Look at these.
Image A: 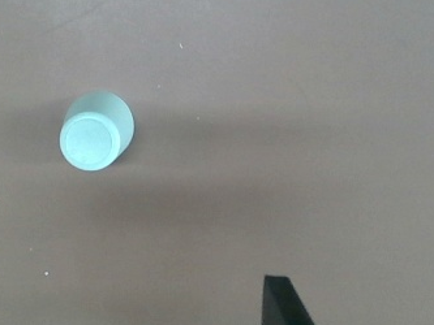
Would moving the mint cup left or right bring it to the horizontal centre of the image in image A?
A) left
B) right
B)
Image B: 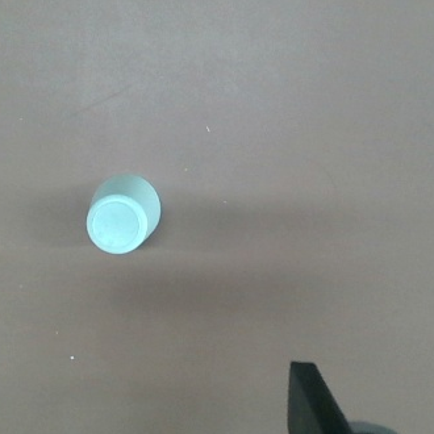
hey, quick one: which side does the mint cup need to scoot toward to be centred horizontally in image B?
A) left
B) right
B)
